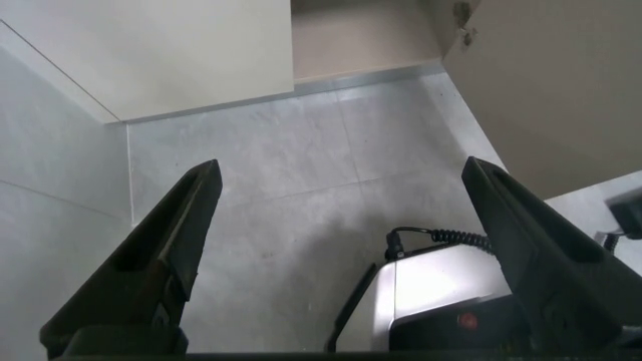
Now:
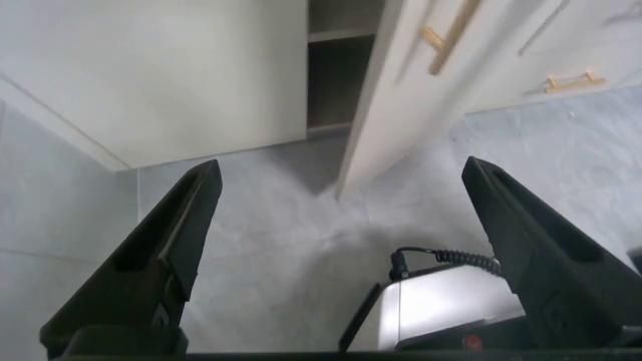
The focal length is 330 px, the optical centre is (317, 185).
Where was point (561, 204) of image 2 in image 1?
hidden
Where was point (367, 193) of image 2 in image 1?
[355, 147]
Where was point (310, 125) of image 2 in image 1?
[297, 77]
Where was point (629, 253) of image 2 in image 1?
[607, 201]
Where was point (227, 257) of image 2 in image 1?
[218, 209]
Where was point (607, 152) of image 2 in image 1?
hidden
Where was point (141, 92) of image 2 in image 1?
[125, 31]
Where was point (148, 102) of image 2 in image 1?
[133, 43]
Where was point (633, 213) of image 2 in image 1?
hidden
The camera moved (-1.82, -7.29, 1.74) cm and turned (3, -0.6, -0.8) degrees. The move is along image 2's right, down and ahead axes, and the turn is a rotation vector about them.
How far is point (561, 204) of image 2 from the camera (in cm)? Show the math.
In image 1: hidden, so can't triangulate
Depth by eye ≈ 88.5 cm
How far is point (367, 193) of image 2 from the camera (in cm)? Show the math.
In image 1: (355, 147)
Lens distortion: small
With the camera's turn undone = (355, 147) rotated by (-3, 0.6, 0.8) degrees = (359, 165)
Disparity in y = 165 - 193 = -28 px
Pixels from centre = 165 - 185 = -20 px
Depth = (focal length * move down - pixels from centre * move ahead) / disparity = (330 * (-7.29) - (-20) * 1.74) / (-28) = (-2405.7 - (-34.8)) / (-28) = -2370.9 / (-28) = 84.7 cm
